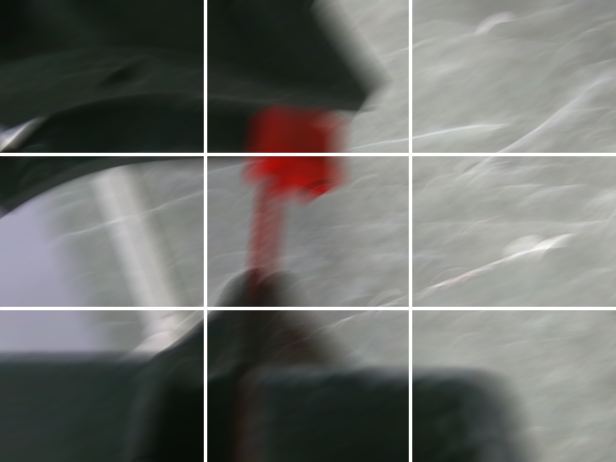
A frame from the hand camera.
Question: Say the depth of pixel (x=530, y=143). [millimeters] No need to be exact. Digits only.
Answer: 328

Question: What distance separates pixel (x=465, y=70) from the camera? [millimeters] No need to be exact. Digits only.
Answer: 341

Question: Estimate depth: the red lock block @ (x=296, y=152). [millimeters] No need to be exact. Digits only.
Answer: 159

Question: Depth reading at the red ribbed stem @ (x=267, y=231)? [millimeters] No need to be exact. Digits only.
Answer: 149

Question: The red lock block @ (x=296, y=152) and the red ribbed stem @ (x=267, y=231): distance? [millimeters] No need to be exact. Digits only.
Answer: 33

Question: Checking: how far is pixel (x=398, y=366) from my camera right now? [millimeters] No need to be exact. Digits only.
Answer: 402

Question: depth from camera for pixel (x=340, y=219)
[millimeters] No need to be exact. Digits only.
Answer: 409

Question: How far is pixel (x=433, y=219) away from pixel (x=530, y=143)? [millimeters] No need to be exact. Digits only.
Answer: 93

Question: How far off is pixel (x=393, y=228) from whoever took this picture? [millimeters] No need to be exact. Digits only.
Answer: 386

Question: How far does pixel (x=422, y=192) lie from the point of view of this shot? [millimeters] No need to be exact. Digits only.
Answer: 370

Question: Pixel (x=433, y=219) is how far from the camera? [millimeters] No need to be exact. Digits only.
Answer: 368

